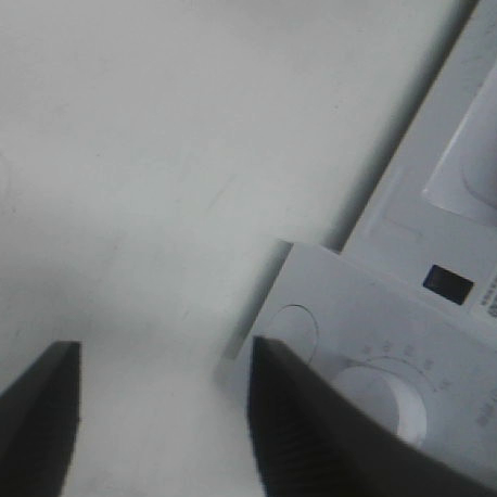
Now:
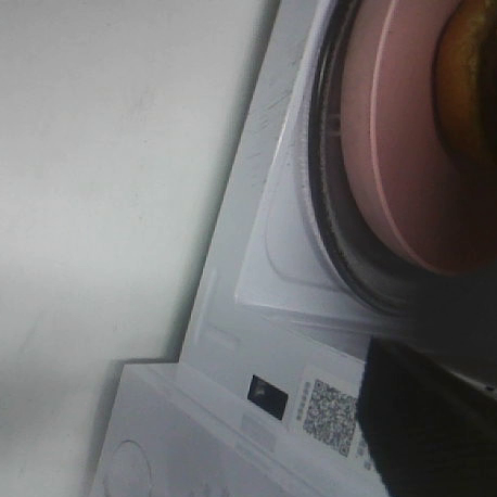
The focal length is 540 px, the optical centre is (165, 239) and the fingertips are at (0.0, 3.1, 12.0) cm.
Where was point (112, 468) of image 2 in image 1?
[269, 329]
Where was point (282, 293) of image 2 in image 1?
[466, 204]
